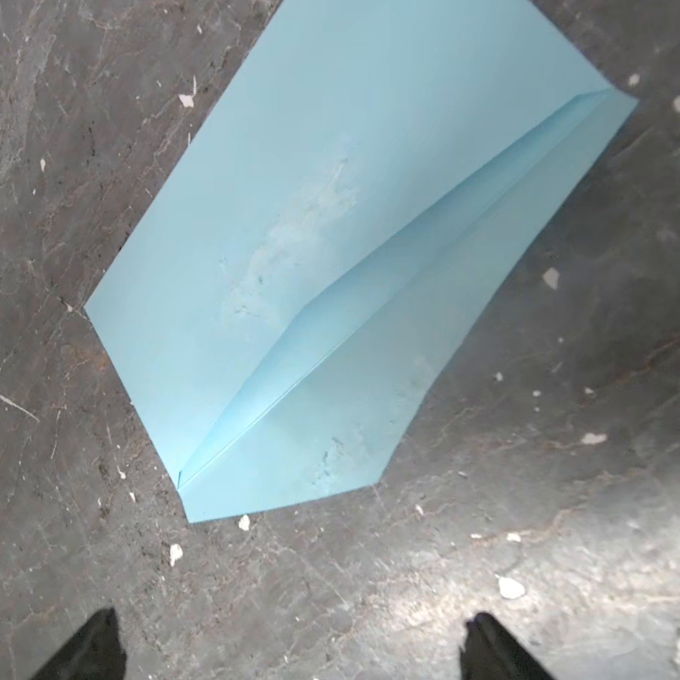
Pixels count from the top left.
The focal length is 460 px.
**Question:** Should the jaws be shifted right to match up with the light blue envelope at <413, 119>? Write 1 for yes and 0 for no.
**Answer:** 1

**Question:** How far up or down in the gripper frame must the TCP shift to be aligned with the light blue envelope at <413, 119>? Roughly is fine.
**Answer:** 3 in up

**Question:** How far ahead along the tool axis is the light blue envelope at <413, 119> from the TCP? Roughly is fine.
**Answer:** 5 in

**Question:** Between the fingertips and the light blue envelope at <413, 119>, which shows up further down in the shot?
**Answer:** the fingertips

